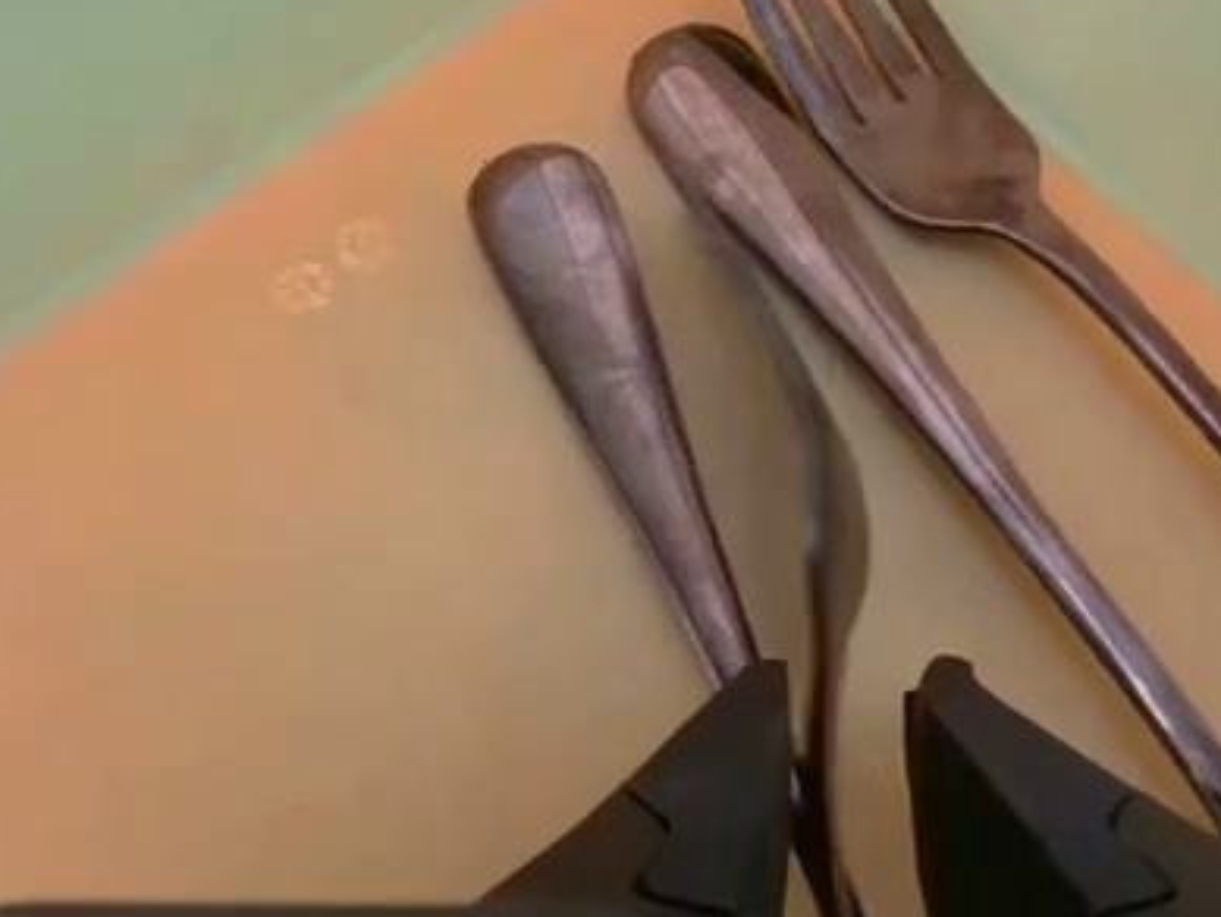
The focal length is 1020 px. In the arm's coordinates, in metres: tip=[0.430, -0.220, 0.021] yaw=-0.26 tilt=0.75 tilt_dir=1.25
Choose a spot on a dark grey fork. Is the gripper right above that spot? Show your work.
Dark grey fork: at (1093, 271)
Spot straight below the gripper: (829, 730)
Gap right in the image ≈ 0.034 m
Gap up in the image ≈ 0.058 m
Image right, in the arm's axes = (cos(yaw), sin(yaw)) = (cos(-0.26), sin(-0.26)) = (0.966, -0.257)
Image up, in the arm's axes = (-sin(yaw), cos(yaw)) = (0.257, 0.966)
Move = gap right × image right + gap up × image up = 0.034 × (0.966, -0.257) + 0.058 × (0.257, 0.966) = (0.048, 0.047) m
Goal = tip + move = (0.430, -0.220) + (0.048, 0.047) = (0.478, -0.173) m
Distance to move = √(0.048² + 0.047²) = 0.067 m
Lined up (within 0.02 m)? 0.067 ≥ 0.02, so no
